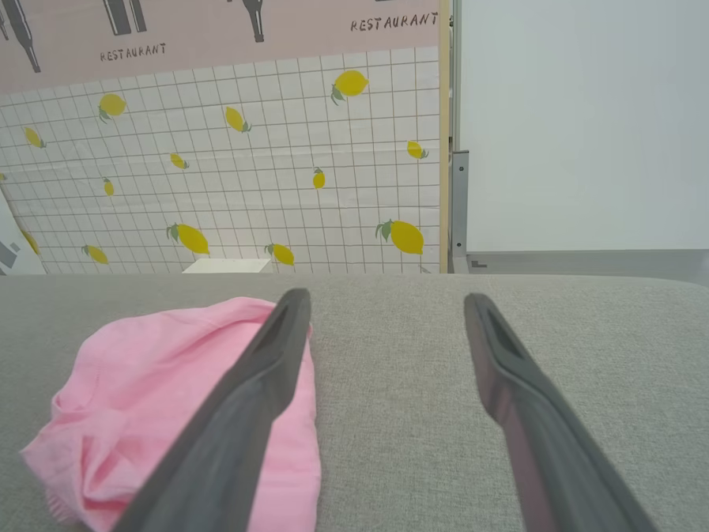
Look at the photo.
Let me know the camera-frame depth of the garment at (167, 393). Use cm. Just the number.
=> 26.0
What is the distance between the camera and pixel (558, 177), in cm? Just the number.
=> 96.2
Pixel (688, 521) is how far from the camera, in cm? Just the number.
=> 19.0
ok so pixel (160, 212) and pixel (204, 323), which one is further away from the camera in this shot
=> pixel (160, 212)
